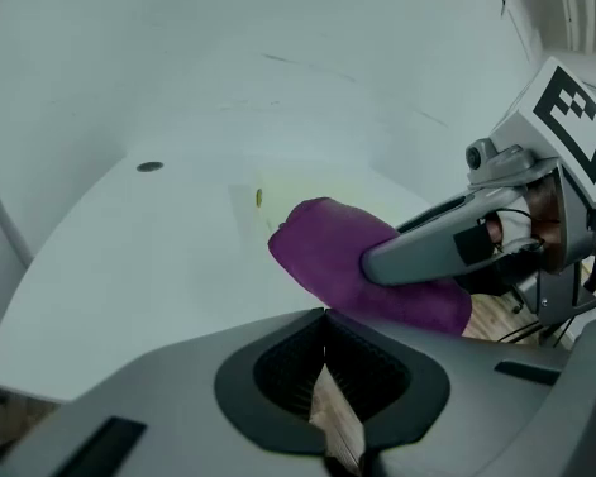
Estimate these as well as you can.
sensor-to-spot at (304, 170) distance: 55.7 cm
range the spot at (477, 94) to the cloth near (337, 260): 149.9 cm
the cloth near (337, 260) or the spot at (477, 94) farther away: The spot at (477, 94)
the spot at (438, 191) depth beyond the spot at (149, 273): 90.3 cm
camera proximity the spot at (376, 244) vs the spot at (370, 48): The spot at (376, 244)
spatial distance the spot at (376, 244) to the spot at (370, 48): 76.0 cm
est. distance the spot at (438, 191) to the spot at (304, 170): 112.0 cm
